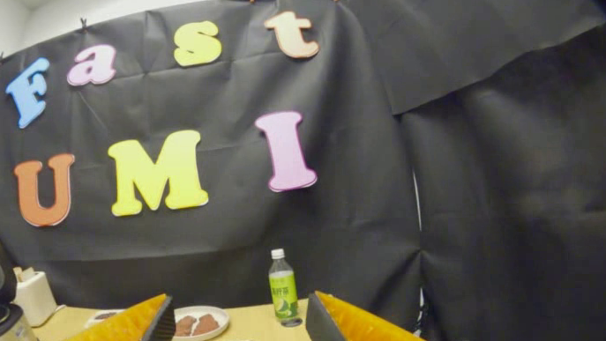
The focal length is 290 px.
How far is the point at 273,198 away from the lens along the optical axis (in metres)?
0.927

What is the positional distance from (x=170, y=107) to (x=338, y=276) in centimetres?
93.7

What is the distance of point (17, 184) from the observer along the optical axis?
2.295 feet

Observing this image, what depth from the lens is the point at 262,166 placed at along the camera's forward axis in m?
0.945

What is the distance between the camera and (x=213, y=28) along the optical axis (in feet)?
3.512

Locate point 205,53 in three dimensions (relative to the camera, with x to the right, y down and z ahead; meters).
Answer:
(-0.382, -0.571, 1.037)

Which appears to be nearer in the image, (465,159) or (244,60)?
(465,159)

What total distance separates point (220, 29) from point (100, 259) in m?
1.195

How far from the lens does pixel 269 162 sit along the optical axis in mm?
950

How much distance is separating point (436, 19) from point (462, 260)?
900 millimetres

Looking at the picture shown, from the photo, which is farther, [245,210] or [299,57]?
[299,57]

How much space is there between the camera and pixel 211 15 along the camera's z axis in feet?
3.582

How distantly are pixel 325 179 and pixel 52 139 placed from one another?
109.7 cm

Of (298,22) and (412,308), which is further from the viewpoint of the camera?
(298,22)

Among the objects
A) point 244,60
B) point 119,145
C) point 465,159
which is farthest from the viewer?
point 244,60

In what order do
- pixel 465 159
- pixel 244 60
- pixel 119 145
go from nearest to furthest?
pixel 465 159
pixel 119 145
pixel 244 60

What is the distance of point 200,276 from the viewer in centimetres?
83.7

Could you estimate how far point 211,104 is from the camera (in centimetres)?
100.3

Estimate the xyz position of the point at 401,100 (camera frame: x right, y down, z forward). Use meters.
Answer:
(0.388, -0.303, 1.002)

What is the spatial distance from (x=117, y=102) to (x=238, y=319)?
989 mm

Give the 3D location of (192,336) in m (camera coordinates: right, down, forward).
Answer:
(-0.236, 0.442, 0.510)

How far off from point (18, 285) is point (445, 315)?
140.0 centimetres

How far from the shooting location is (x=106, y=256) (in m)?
0.763
